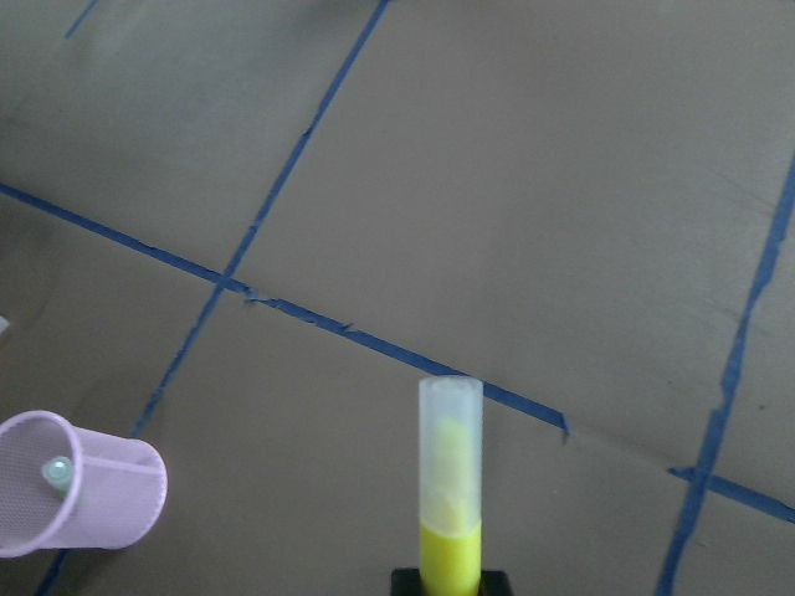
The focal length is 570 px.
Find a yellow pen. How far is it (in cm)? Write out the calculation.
Location: (451, 400)
Opposite edges: (420, 486), (480, 486)
Apparent size = 480 - 420 = 60 px
True size ≈ 1.5 cm
Depth = focal length × true size / apparent size = 570 × 1.5 / 60 = 14.2 cm
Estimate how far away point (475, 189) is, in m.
0.48
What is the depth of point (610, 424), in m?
0.38
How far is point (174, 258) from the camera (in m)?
0.53
